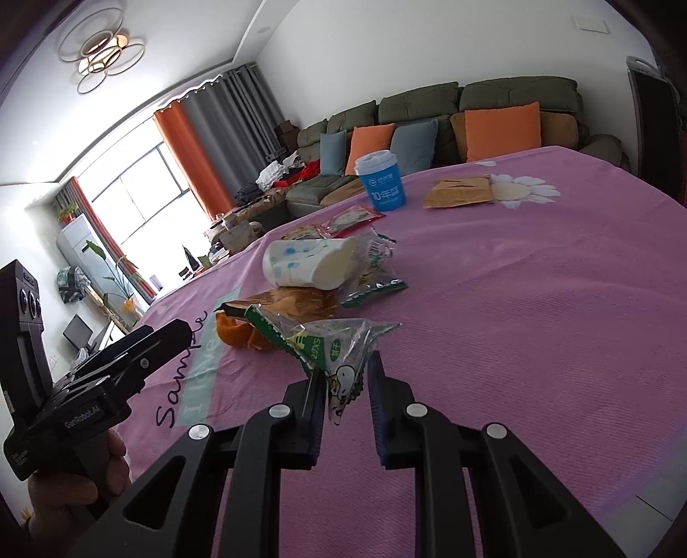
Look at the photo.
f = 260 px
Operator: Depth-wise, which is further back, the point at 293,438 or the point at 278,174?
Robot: In this photo, of the point at 293,438 and the point at 278,174, the more distant one is the point at 278,174.
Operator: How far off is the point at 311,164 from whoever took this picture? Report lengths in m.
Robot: The point at 311,164 is at a depth of 2.401 m.
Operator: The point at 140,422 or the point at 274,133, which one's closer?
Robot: Of the point at 274,133 and the point at 140,422, the camera is closer to the point at 140,422.
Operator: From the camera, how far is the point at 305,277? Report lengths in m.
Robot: The point at 305,277 is at a depth of 0.208 m.
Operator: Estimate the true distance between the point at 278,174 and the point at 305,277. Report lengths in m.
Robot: The distance from the point at 278,174 to the point at 305,277 is 2.911 m.
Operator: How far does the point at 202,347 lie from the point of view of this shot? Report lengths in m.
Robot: The camera depth at the point at 202,347 is 0.262 m.
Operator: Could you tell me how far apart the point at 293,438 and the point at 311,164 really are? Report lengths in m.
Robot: Measured point to point, the point at 293,438 and the point at 311,164 are 2.737 m apart.
